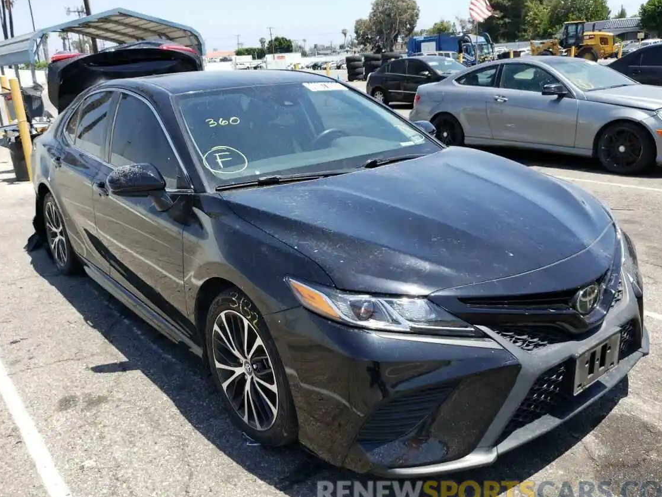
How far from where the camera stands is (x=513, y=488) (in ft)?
8.23

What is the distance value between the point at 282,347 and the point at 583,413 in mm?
1514

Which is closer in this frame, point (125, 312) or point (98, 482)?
point (98, 482)

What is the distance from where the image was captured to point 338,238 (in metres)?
2.50

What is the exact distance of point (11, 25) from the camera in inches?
2065

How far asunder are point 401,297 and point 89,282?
3.67 meters

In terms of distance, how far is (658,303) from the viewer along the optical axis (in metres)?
4.17

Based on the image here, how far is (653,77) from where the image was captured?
11.1 m

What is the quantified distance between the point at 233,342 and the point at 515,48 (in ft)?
182

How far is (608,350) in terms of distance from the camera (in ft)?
8.11

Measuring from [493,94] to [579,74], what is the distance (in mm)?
1183

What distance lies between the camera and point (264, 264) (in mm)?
2518

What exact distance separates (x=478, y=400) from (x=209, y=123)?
2.06 meters

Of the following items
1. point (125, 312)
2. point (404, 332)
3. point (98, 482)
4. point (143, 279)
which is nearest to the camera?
point (404, 332)

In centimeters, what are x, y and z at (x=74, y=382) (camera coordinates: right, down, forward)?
(-146, 76, 358)

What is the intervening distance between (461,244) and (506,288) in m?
0.29

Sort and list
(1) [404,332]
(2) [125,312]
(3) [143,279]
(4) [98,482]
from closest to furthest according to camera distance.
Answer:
(1) [404,332]
(4) [98,482]
(3) [143,279]
(2) [125,312]

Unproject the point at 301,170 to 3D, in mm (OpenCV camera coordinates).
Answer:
(-155, -404, 3257)

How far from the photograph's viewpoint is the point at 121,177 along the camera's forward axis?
3.10 meters

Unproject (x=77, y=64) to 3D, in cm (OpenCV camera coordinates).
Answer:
(-369, -268, 908)

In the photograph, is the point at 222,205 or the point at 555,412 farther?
the point at 222,205

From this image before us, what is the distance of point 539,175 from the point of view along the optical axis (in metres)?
3.41

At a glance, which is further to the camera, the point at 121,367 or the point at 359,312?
the point at 121,367
